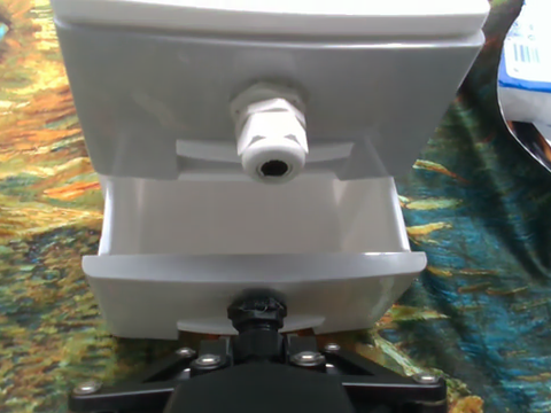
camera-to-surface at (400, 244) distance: 24.6 centimetres
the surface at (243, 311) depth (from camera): 21.1 centimetres
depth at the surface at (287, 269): 21.2 centimetres
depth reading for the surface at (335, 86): 21.0 centimetres
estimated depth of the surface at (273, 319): 20.7 centimetres
